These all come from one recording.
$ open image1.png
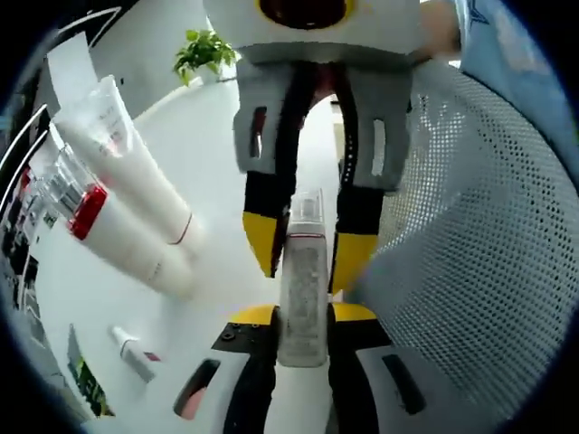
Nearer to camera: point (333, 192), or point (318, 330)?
Pretty sure it's point (318, 330).
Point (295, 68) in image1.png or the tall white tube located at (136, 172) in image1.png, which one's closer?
Point (295, 68) in image1.png is closer.
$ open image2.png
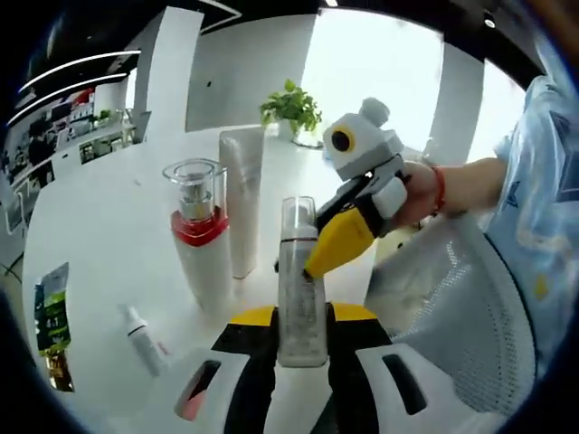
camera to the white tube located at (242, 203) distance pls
Maybe 15.5 cm.
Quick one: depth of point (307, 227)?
I'd say 13.6 cm.
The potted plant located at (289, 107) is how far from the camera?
Somewhere near 99.9 cm.
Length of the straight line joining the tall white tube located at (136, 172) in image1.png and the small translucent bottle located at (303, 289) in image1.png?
The distance is about 13.9 cm.
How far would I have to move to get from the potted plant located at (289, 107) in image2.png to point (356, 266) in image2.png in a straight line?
Around 101.9 cm, point to point.
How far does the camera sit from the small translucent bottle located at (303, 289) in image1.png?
It's roughly 10.4 cm from the lens.
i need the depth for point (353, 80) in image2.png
The camera is 186.0 cm from point (353, 80) in image2.png.
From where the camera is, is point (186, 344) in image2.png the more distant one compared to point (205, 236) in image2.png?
Yep
